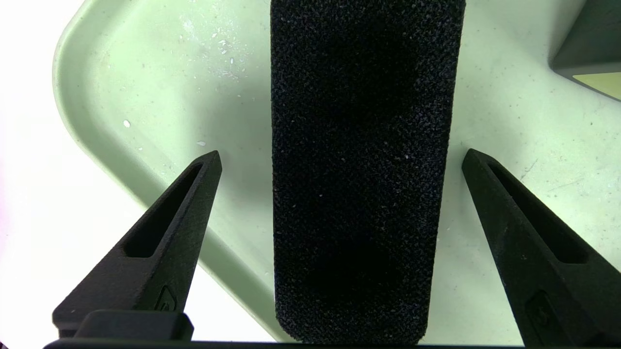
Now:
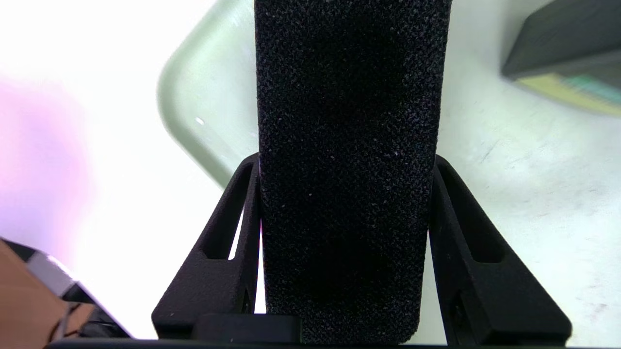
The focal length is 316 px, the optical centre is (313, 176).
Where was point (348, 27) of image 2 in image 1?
moved
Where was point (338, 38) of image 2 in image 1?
moved
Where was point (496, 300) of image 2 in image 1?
on the gripper
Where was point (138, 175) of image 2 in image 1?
[50, 194]
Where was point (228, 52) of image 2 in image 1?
[161, 26]
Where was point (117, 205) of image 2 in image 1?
[24, 233]
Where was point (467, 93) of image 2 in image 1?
[500, 90]
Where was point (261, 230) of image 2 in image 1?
on the gripper
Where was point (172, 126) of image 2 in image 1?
[87, 131]
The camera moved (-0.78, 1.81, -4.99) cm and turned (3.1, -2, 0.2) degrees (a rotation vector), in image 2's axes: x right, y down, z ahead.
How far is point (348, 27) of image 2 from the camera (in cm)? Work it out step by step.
In image 1: it moved, so can't triangulate
Depth by eye ≈ 8.7 cm
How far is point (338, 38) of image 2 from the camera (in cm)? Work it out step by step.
In image 1: it moved, so can't triangulate
Depth by eye ≈ 8.7 cm
